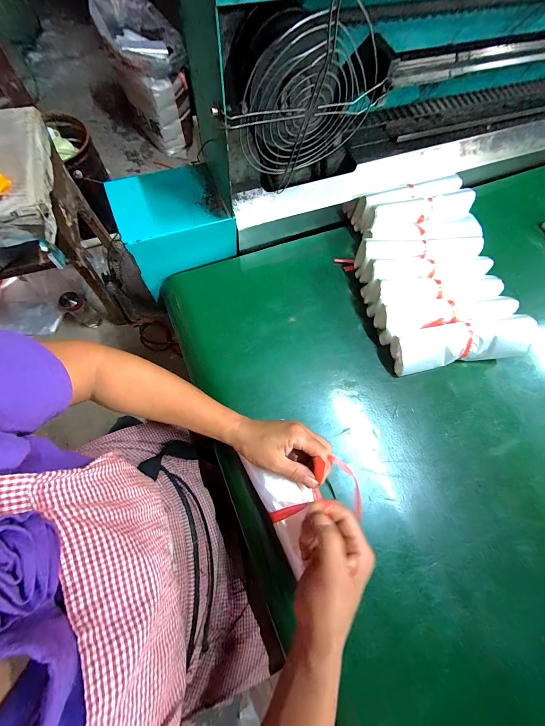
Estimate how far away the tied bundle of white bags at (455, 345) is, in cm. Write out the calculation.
Edges: (391, 356), (537, 330)
Physical size ≈ 23.3 cm
Size in pixels = √((537 - 391)² + (356 - 330)²) = 148 px
Focal length ≈ 280 px
Depth = focal length · physical size / size in pixels = 280 · 23.3 / 148 = 44.1 cm
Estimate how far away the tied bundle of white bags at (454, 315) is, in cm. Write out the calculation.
Edges: (379, 334), (519, 303)
Physical size ≈ 23.1 cm
Size in pixels = √((519 - 379)² + (334 - 303)²) = 143 px
Depth = focal length · physical size / size in pixels = 280 · 23.1 / 143 = 45.2 cm
